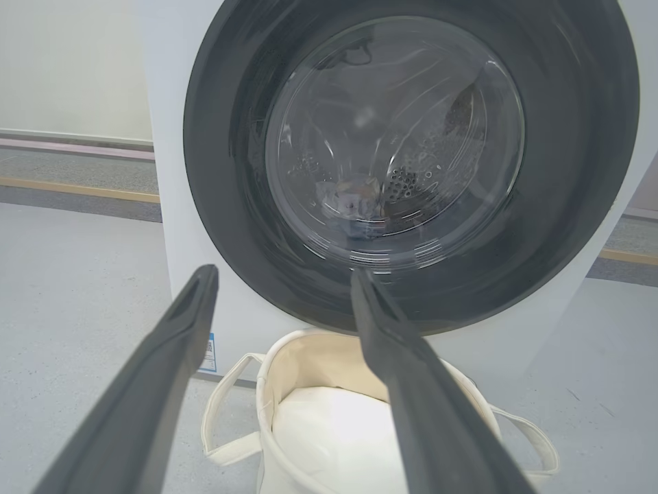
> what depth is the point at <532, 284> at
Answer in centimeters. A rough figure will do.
42 cm
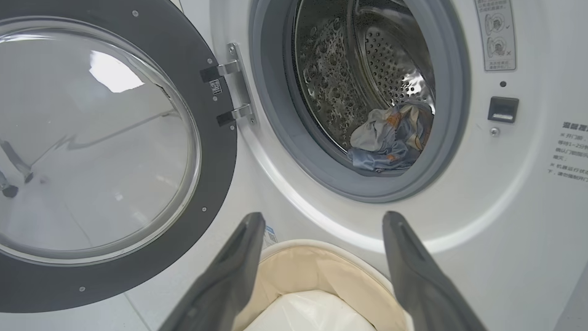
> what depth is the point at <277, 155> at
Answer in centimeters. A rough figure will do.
56 cm
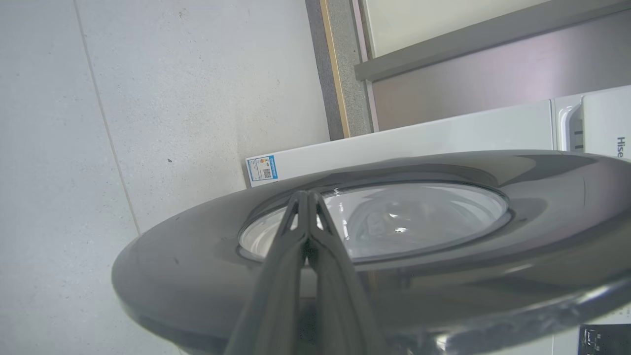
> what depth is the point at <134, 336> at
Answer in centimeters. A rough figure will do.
47 cm
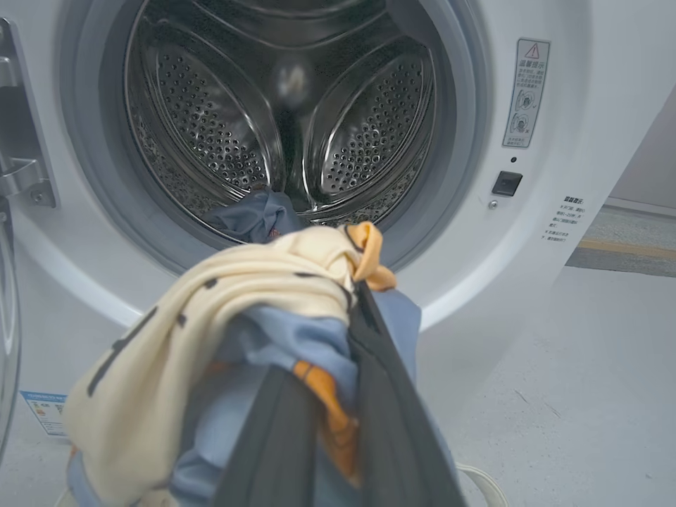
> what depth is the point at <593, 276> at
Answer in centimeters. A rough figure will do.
110 cm
